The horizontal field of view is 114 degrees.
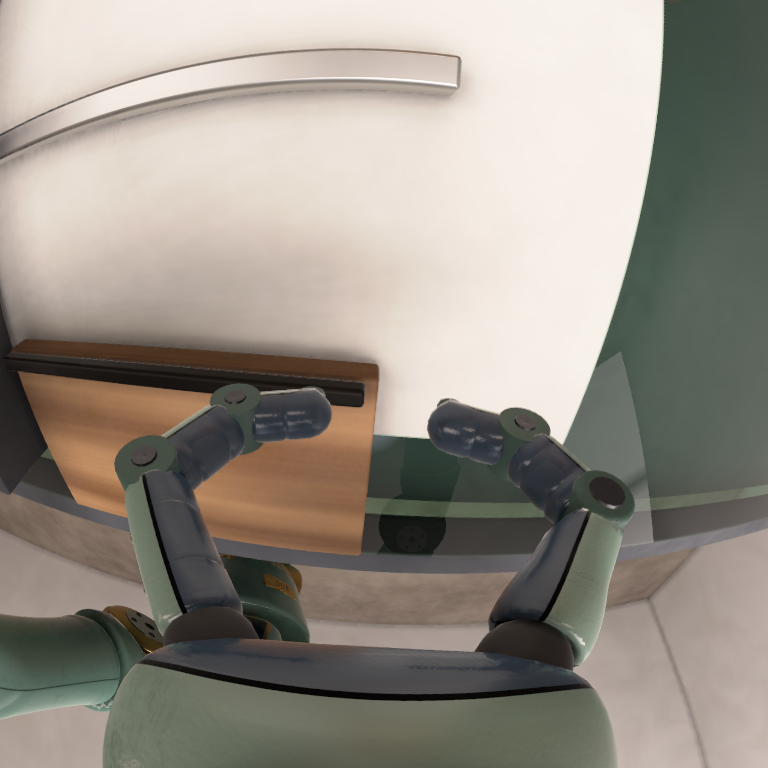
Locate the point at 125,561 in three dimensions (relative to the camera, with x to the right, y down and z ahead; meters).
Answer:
(-1.532, 1.052, 1.767)

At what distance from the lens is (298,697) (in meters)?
0.023

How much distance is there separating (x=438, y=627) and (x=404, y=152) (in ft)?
8.014

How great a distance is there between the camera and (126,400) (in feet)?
0.502

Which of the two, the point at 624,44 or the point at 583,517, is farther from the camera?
the point at 624,44

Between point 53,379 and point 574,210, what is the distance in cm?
25.1

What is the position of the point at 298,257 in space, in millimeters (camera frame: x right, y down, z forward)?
(-32, -47, 137)

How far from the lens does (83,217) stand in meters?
0.122

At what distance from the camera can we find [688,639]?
1.557 meters

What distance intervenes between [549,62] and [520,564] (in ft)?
0.944

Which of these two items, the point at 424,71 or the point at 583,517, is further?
the point at 424,71

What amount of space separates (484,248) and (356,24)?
0.096 metres

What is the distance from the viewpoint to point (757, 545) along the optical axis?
50.34 inches

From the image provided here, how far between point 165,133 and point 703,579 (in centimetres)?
290.1

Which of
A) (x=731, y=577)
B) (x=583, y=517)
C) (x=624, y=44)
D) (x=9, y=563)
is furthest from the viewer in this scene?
(x=9, y=563)

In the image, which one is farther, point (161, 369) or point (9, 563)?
point (9, 563)

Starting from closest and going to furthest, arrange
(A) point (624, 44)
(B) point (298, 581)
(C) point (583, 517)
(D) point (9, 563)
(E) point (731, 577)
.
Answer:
(C) point (583, 517) < (A) point (624, 44) < (B) point (298, 581) < (E) point (731, 577) < (D) point (9, 563)

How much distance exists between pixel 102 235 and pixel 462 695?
0.614ft

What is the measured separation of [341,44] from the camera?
96mm

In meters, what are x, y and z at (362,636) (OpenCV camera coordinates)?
(-0.124, 1.457, 1.903)

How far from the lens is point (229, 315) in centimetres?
14.9

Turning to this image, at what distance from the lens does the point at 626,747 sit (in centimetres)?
117.7

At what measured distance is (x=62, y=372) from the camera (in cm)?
13.2
